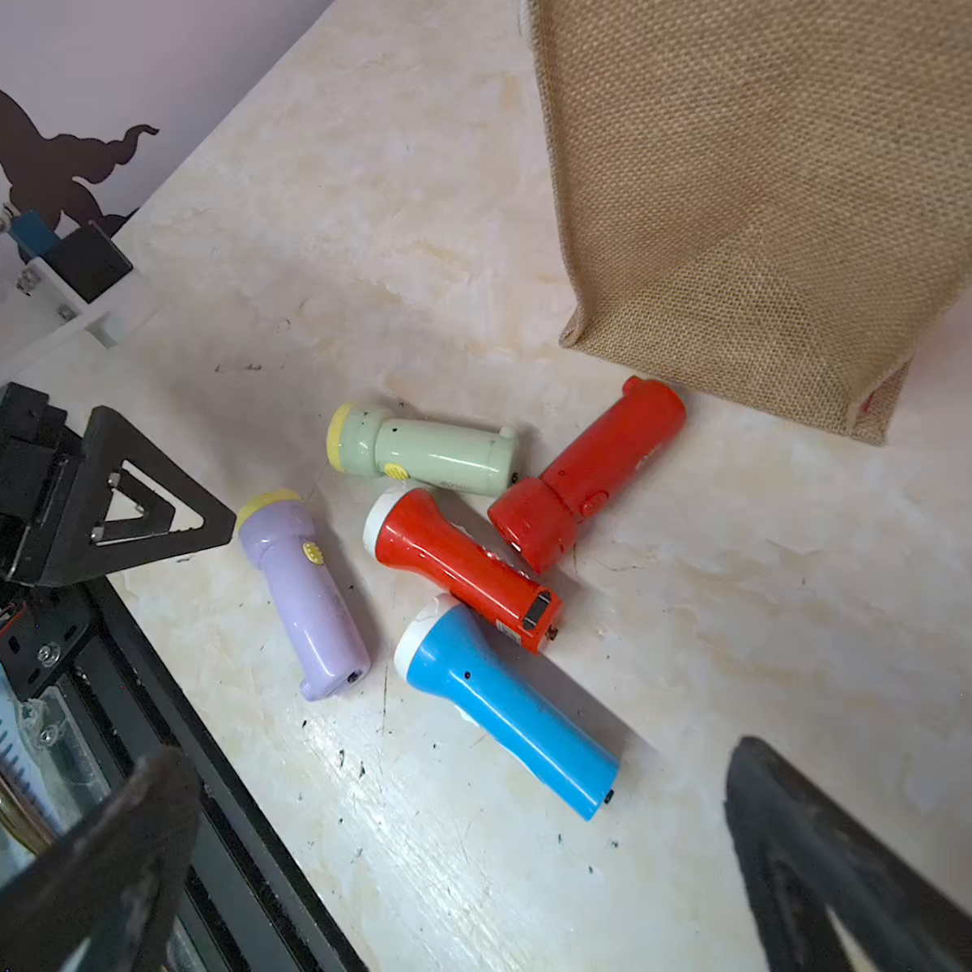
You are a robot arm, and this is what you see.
Query: If someone named the wrong side of the red flashlight at 537,514 for the glossy lilac flashlight at 278,541 from the camera's view, which side would the error say: right or left?
Result: right
Query: Suppose a detector swapped the horizontal pixel positions of the red flashlight at 537,514 and the glossy lilac flashlight at 278,541, with x growing rightward. Would the x-value it gives the red flashlight at 537,514 be too small or too large?
Result: too small
